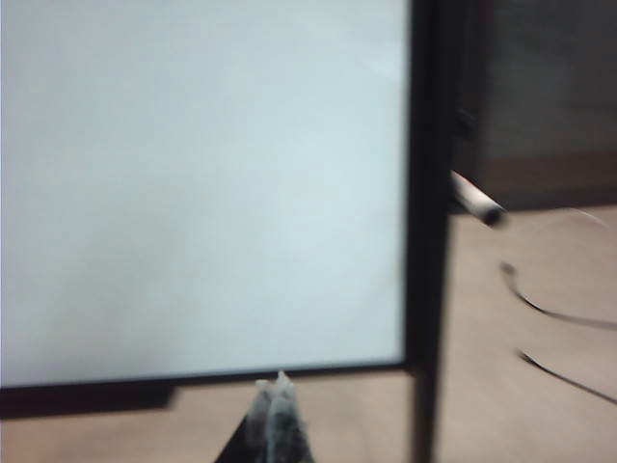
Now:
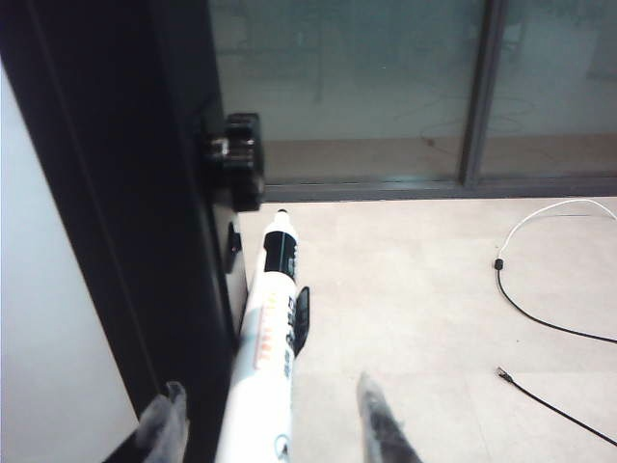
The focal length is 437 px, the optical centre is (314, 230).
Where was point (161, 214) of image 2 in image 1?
moved
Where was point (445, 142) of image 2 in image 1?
hidden
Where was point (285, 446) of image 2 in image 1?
moved
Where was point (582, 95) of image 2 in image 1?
[565, 122]
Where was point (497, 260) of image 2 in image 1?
[508, 267]
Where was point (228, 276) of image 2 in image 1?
moved
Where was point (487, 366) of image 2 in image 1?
[510, 351]
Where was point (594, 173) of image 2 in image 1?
[582, 188]
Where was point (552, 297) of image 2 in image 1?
[559, 293]
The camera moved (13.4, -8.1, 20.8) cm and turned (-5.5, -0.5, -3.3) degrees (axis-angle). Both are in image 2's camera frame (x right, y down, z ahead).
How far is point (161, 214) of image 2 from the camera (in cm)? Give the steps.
In image 1: it moved, so can't triangulate
Depth ≈ 8.8 cm
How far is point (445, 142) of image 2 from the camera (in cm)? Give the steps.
In image 1: hidden, so can't triangulate
Depth ≈ 174.8 cm
